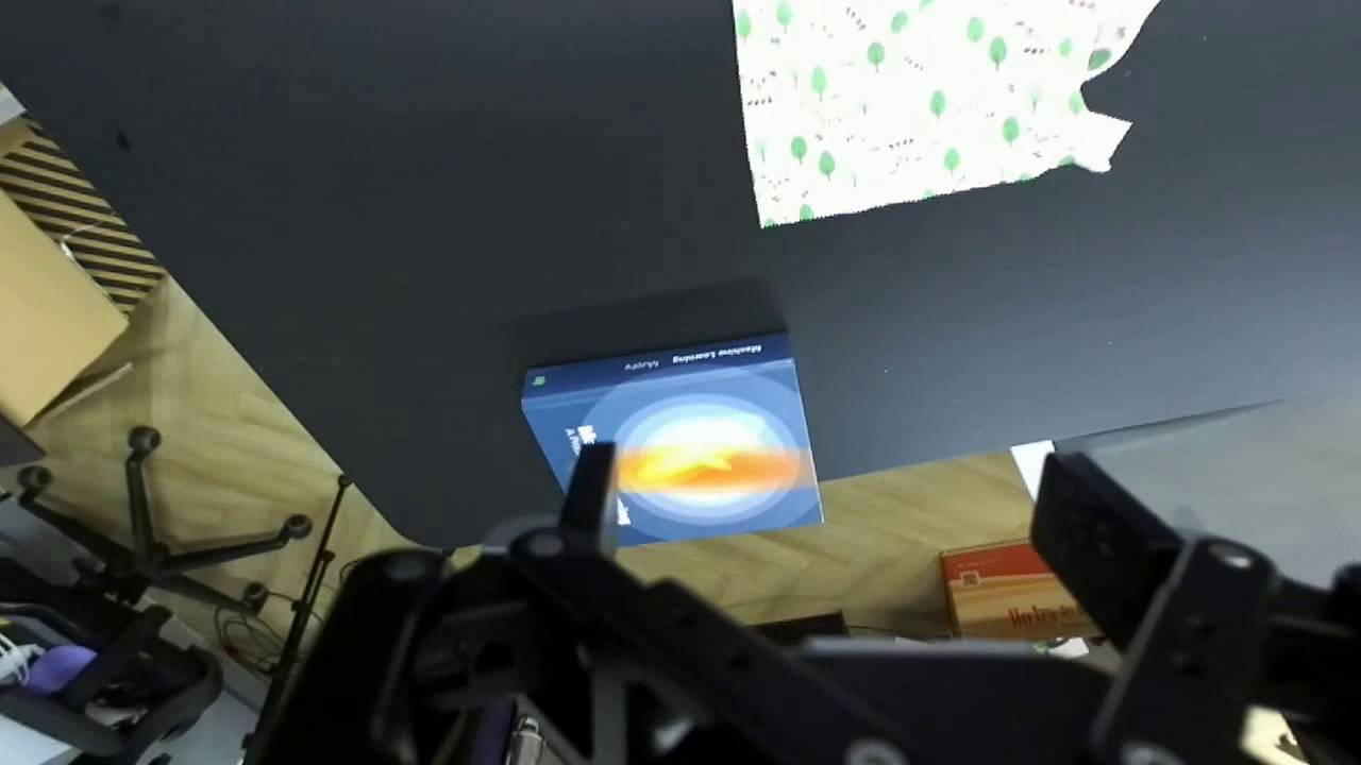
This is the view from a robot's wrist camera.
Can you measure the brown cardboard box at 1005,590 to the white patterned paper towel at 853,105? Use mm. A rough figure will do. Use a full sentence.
The estimated distance from the white patterned paper towel at 853,105 to the brown cardboard box at 1005,590 is 1624 mm.
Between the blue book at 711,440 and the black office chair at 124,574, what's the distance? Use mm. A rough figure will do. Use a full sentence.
The estimated distance from the black office chair at 124,574 to the blue book at 711,440 is 1951 mm.
